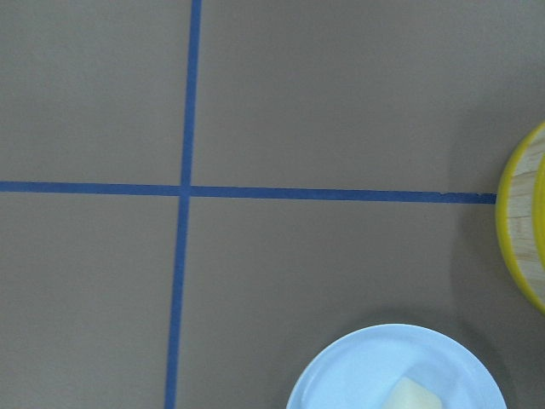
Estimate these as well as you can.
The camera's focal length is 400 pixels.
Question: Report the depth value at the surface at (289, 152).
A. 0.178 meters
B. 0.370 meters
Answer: B

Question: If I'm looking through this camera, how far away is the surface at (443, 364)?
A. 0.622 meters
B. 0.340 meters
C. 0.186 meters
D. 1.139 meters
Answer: B

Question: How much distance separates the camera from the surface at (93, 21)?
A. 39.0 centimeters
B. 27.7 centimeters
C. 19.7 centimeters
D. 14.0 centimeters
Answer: A

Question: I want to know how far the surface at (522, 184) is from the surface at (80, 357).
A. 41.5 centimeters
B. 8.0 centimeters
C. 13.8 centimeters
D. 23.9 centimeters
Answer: A

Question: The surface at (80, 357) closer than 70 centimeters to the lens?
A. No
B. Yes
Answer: B

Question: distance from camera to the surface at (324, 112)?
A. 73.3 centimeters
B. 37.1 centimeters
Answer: B

